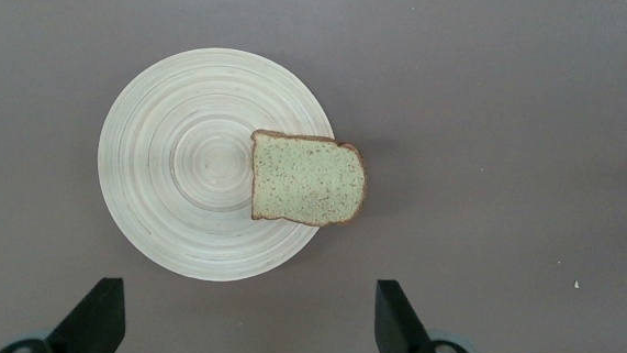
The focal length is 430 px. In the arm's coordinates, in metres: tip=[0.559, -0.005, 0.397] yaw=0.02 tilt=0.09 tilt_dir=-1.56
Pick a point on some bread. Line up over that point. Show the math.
Bread: at (309, 177)
Going straight down, the gripper lands at: (271, 121)
Offset right in the image ≈ 0.046 m
Offset up in the image ≈ -0.064 m
Image right, in the arm's axes = (cos(yaw), sin(yaw)) = (cos(0.02), sin(0.02)) = (1.000, 0.020)
Image up, in the arm's axes = (-sin(yaw), cos(yaw)) = (-0.020, 1.000)
Move = offset right · image right + offset up · image up = 0.046 · (1.000, 0.020) + (-0.064) · (-0.020, 1.000) = (0.047, -0.063) m
Target = tip + move = (0.559, -0.005) + (0.047, -0.063) = (0.606, -0.068) m
Length of the move = √(0.047² + (-0.063)²) = 0.079 m
Lined up before the move (within 0.02 m)? 0.079 ≥ 0.02, so no
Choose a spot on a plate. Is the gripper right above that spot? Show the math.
Plate: at (174, 150)
Going straight down, the gripper lands at: (271, 121)
Offset right in the image ≈ -0.125 m
Offset up in the image ≈ -0.036 m
Image right, in the arm's axes = (cos(yaw), sin(yaw)) = (cos(0.02), sin(0.02)) = (1.000, 0.020)
Image up, in the arm's axes = (-sin(yaw), cos(yaw)) = (-0.020, 1.000)
Move = offset right · image right + offset up · image up = -0.125 · (1.000, 0.020) + (-0.036) · (-0.020, 1.000) = (-0.124, -0.038) m
Target = tip + move = (0.559, -0.005) + (-0.124, -0.038) = (0.435, -0.043) m
Length of the move = √((-0.124)² + (-0.038)²) = 0.130 m
Lined up (within 0.02 m)? 0.130 ≥ 0.02, so no
